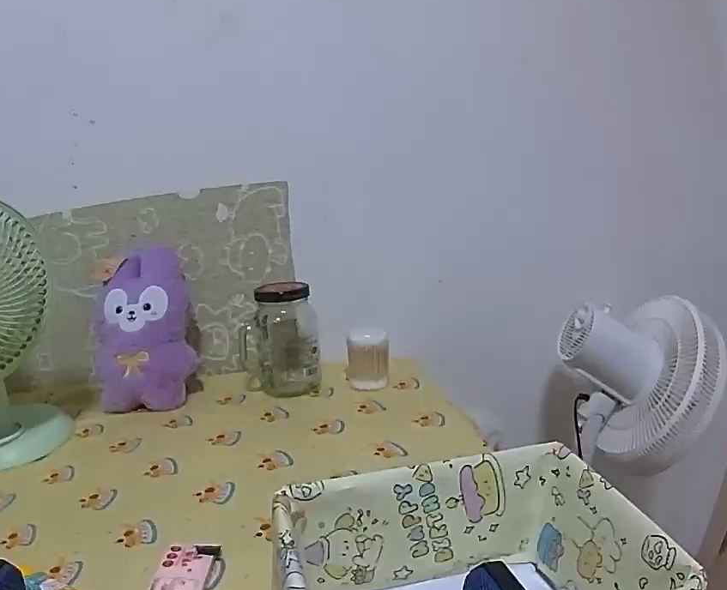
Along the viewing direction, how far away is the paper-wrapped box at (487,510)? 12.4 inches
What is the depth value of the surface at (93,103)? 26.0 inches
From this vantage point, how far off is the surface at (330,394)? 27.0 inches
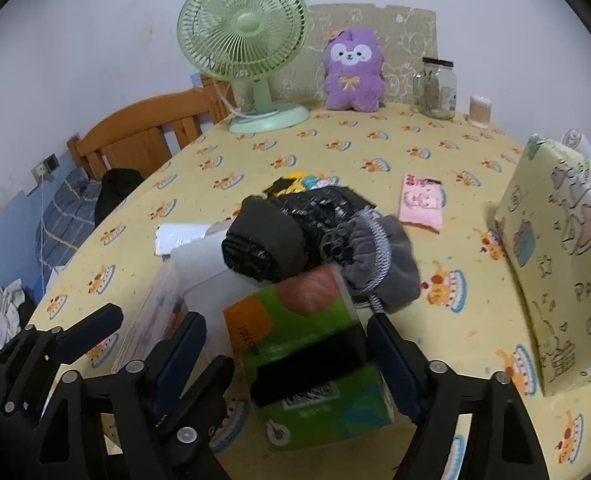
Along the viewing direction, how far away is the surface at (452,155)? 11.6 inches
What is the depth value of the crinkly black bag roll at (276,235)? 4.5 inches
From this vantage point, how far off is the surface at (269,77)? 22.4 inches
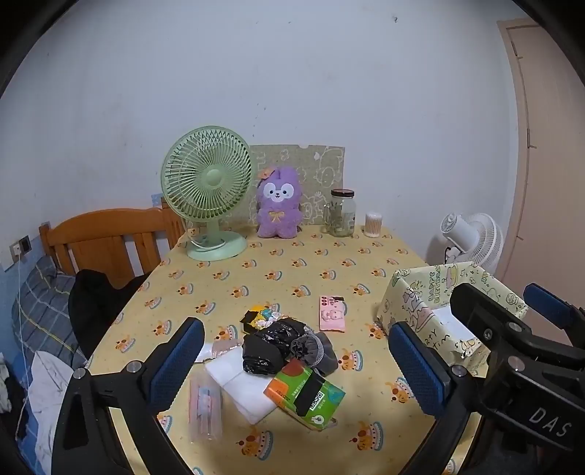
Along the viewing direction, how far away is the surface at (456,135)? 26.3 inches
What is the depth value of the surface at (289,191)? 25.8 inches
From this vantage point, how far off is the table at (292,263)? 20.9 inches
